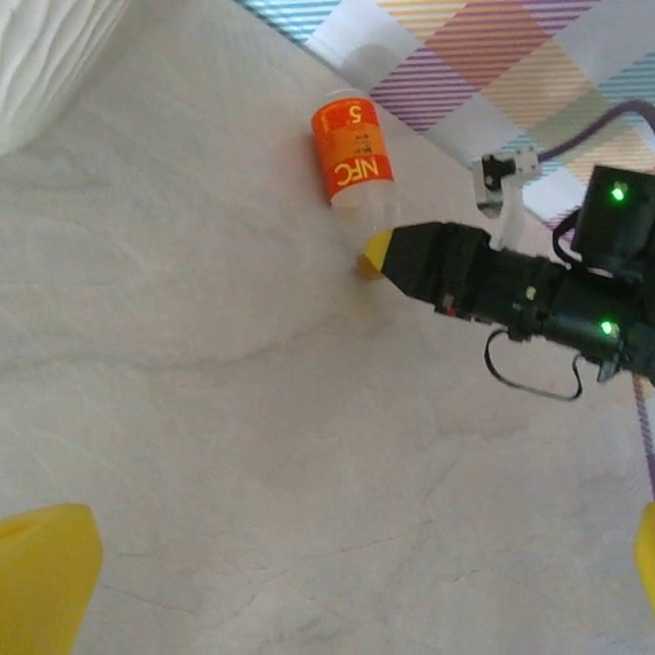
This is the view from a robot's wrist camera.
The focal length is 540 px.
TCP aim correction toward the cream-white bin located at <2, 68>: left: 0.154 m / up: 0.073 m
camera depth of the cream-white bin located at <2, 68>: 0.227 m
